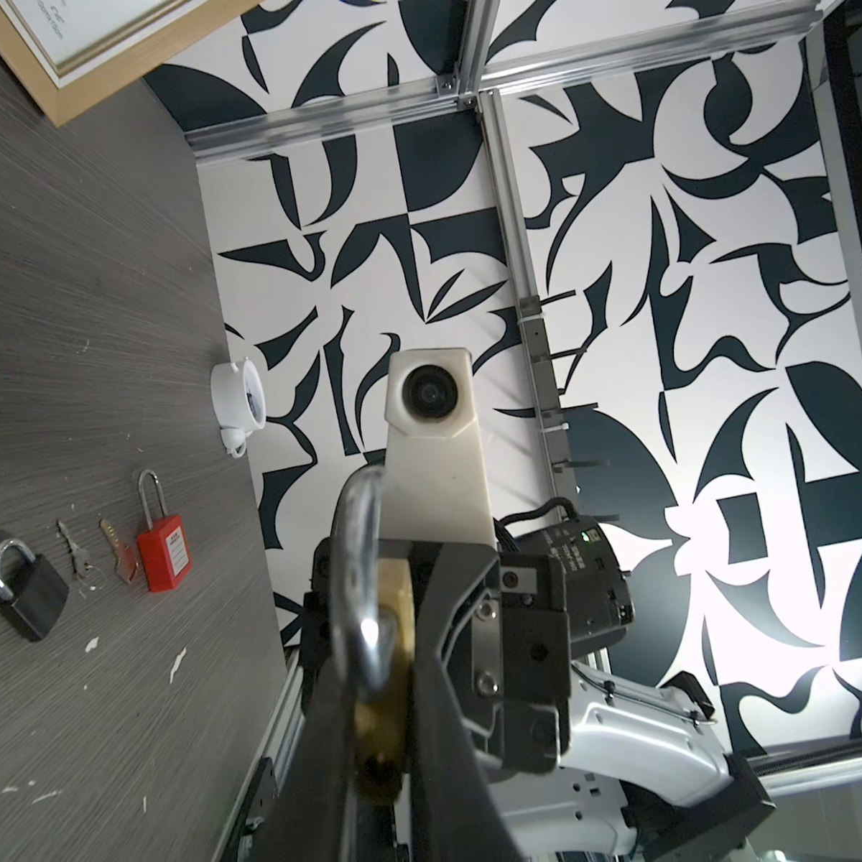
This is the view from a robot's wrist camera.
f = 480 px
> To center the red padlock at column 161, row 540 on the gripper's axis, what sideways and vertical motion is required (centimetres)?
left by 16.2 cm, down by 16.0 cm
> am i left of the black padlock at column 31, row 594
no
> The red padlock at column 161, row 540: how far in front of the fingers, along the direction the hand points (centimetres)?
~23.0 cm
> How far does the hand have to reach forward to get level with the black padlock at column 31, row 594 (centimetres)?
~12.4 cm
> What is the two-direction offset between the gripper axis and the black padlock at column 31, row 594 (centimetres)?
left by 17.6 cm, down by 10.2 cm
